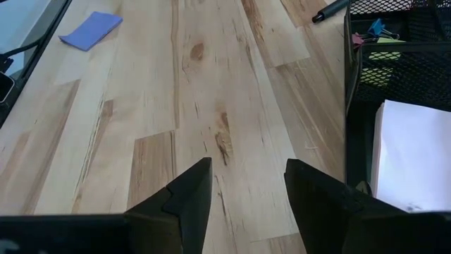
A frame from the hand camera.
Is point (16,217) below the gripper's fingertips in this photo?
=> yes
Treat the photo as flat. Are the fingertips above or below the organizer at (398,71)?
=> below
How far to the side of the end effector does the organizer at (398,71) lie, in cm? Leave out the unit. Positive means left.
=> -9.1
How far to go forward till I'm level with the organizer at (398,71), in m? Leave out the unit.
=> 0.045
